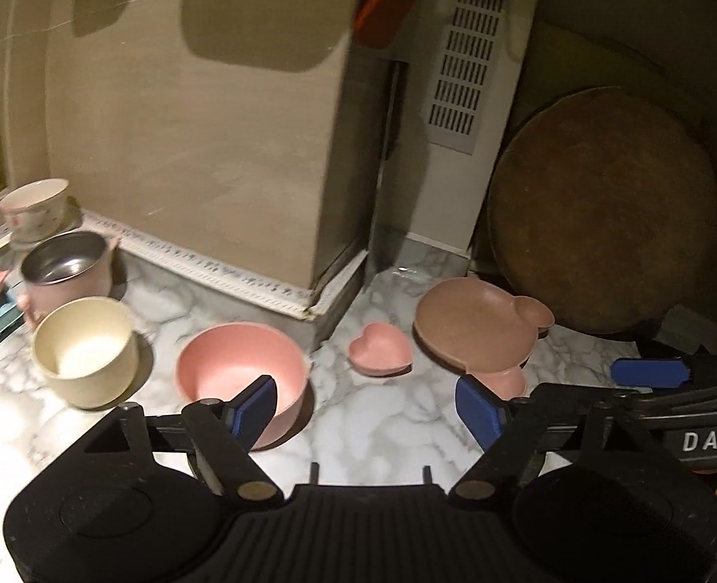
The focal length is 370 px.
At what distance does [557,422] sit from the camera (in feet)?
0.28

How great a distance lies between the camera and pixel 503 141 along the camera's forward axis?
45.8cm

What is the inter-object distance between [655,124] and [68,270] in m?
0.78

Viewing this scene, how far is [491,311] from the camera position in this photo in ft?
1.67

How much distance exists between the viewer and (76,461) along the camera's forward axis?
0.183 ft

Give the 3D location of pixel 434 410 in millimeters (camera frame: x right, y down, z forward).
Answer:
(77, 122, 362)

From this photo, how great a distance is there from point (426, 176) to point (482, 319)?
0.22 metres

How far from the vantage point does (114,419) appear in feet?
0.26

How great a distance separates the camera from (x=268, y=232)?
34.7 cm

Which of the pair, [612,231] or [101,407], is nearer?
[101,407]

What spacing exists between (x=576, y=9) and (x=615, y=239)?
364 millimetres

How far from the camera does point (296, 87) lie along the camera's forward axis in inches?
10.47

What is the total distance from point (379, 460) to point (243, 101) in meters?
0.34

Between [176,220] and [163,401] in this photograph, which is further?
[176,220]

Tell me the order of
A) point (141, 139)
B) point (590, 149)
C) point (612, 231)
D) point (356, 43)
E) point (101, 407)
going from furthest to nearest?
point (612, 231) → point (590, 149) → point (141, 139) → point (101, 407) → point (356, 43)

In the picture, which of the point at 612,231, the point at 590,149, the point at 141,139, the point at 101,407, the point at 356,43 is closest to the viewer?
the point at 356,43

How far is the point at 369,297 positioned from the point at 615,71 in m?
0.52

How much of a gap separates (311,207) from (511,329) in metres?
0.32

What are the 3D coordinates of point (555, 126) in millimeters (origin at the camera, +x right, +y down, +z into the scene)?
(247, -208, 389)

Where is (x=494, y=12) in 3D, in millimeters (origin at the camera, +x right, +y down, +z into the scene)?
(174, -364, 360)

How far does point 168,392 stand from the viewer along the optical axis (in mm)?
317

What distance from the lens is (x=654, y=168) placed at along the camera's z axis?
35.7 cm

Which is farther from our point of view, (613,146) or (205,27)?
(613,146)
